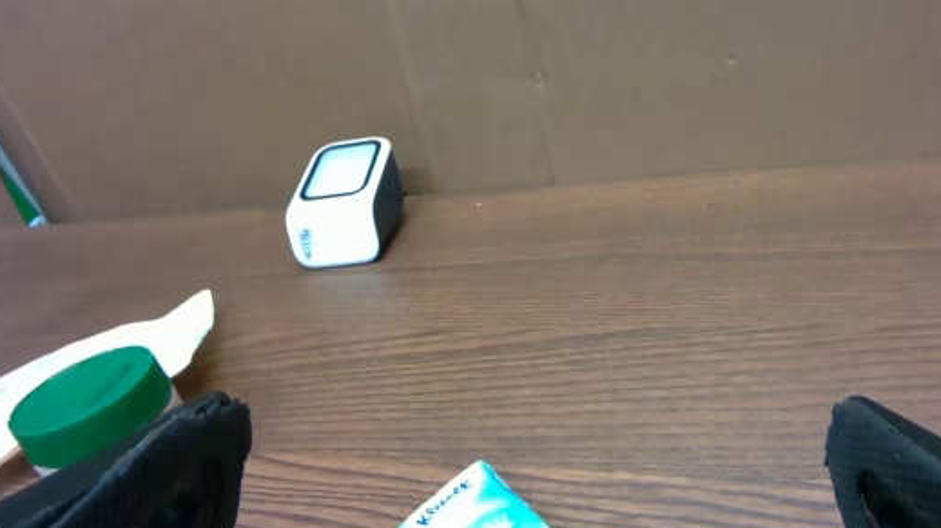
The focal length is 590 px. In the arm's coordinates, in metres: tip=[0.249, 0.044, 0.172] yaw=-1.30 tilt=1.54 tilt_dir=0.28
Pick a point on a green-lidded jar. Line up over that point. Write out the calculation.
Green-lidded jar: pixel (89, 407)
Spot straight below the gripper: below the image
Gap right in the image ~ -0.255 m
Gap up in the image ~ 0.148 m
Image right, in the arm's axes = (cos(yaw), sin(yaw)) = (cos(-1.30), sin(-1.30)) = (0.267, -0.964)
Image up, in the arm's axes = (-sin(yaw), cos(yaw)) = (0.964, 0.267)
Move = gap right * image right + gap up * image up = -0.255 * (0.267, -0.964) + 0.148 * (0.964, 0.267) = (0.075, 0.285) m
Target = tip + move = (0.249, 0.044) + (0.075, 0.285) = (0.324, 0.329) m
Distance to move = sqrt(0.075**2 + 0.285**2) = 0.295 m
Lined up before moving (within 0.02 m)? 0.295 >= 0.02, so no
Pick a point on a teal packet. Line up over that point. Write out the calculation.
Teal packet: pixel (475, 508)
Spot straight below the gripper: below the image
Gap right in the image ~ -0.062 m
Gap up in the image ~ 0.106 m
Image right, in the arm's axes = (cos(yaw), sin(yaw)) = (cos(-1.30), sin(-1.30)) = (0.267, -0.964)
Image up, in the arm's axes = (-sin(yaw), cos(yaw)) = (0.964, 0.267)
Move = gap right * image right + gap up * image up = -0.062 * (0.267, -0.964) + 0.106 * (0.964, 0.267) = (0.086, 0.088) m
Target = tip + move = (0.249, 0.044) + (0.086, 0.088) = (0.335, 0.132) m
Distance to move = sqrt(0.086**2 + 0.088**2) = 0.123 m
Lined up before moving (within 0.02 m)? 0.123 >= 0.02, so no
